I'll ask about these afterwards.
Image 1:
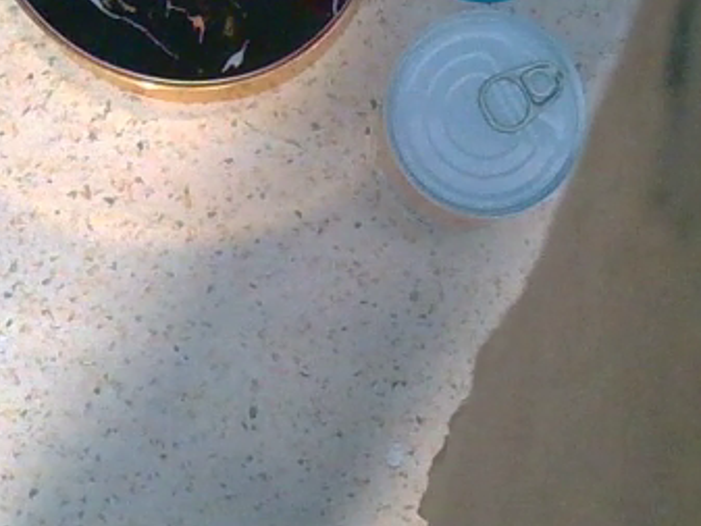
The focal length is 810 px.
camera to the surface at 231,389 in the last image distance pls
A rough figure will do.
Around 346 mm
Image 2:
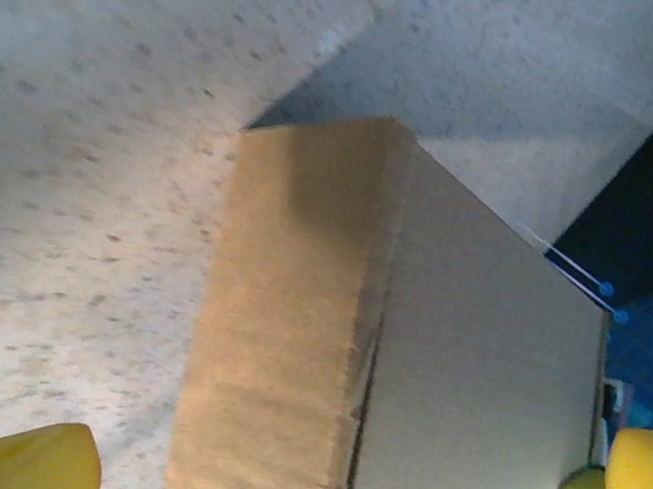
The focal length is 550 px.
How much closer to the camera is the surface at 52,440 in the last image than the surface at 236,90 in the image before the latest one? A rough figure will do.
258 mm
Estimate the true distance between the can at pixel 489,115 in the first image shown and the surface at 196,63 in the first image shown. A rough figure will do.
Around 118 mm
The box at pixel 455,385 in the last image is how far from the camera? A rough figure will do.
Around 152 mm
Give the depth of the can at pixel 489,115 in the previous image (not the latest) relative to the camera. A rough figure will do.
Around 298 mm
